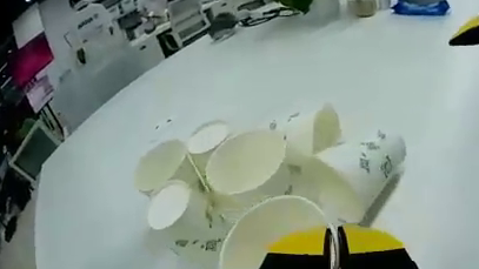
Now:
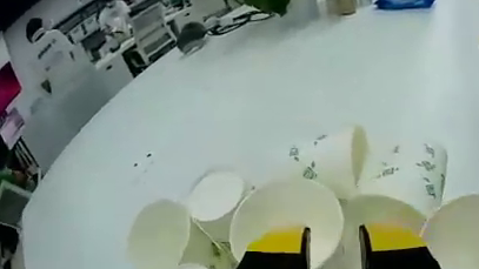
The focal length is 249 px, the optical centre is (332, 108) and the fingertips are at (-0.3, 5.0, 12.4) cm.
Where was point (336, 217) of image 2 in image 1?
[284, 176]
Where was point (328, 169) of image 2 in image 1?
[294, 138]
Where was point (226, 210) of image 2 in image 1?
[209, 148]
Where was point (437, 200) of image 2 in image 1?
[372, 174]
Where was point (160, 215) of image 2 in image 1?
[165, 151]
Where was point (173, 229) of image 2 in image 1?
[171, 158]
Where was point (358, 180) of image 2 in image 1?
[316, 153]
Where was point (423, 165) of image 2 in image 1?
[366, 144]
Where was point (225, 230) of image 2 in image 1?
[205, 162]
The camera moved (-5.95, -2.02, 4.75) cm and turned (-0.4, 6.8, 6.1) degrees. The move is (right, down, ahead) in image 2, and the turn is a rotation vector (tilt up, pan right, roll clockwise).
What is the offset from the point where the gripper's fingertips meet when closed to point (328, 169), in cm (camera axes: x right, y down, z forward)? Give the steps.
Match in image 1: (294, 138)
Lens distortion: small
Corrected for the turn = (294, 138) rotated by (0.4, -6.8, -6.1) degrees = (267, 143)
Parallax in x = 267 - 328 = -61 px
Pixels from centre = 267 - 332 = -65 px
Depth = (focal length · move right - pixels from centre · move ahead) / parallax = (249 · (-5.95) - (-65) · 4.75) / (-61) = (-1481.55 - (-308.75)) / (-61) = -1172.8 / (-61) = 19.2 cm
Right of the camera = (x - centre x) · depth / focal length = (328 - 332) · 19.2 / 249 = -0.3 cm
Down from the camera = (y - centre y) · depth / focal length = (169 - 108) · 19.2 / 249 = 4.7 cm
From the fingertips = (right, down, depth) - fingertips = (-0.3, 4.7, 19.2) - (-0.3, 5.0, 12.4) = (0.0, -0.3, 6.8) cm
Between the fingers? no
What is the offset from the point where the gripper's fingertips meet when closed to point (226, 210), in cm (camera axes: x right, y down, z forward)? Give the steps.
Match in image 1: (209, 148)
Lens distortion: large, but it mostly cancels out here
Corrected for the turn = (209, 148) rotated by (0.4, -6.8, -6.1) degrees = (175, 164)
Parallax in x = 175 - 226 = -51 px
Pixels from centre = 175 - 332 = -157 px
Depth = (focal length · move right - pixels from centre · move ahead) / parallax = (249 · (-5.95) - (-157) · 4.75) / (-51) = (-1481.55 - (-745.75)) / (-51) = -735.8 / (-51) = 14.4 cm
Right of the camera ≈ -7.0 cm
Down from the camera ≈ 6.7 cm
From the fingertips = (right, down, depth) - fingertips = (-7.0, 6.7, 14.4) - (-0.3, 5.0, 12.4) = (-6.7, 1.7, 2.0) cm
Between the fingers? no
